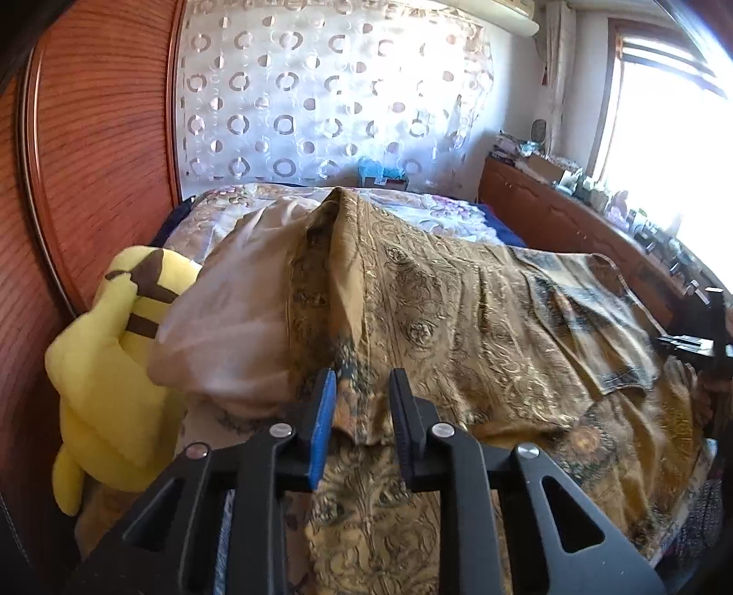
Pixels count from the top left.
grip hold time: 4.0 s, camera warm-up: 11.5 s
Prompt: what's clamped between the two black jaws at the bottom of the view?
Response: nothing, they're open

Prompt: Depth estimate for the point at (443,229), please.
Response: About 1100mm

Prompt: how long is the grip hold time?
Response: 4.0 s

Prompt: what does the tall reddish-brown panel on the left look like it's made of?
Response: it looks like wood, or something with a wood-grain finish.

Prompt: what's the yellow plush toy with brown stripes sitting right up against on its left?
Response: the reddish-brown wood panels

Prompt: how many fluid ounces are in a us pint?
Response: 16 fluid ounces

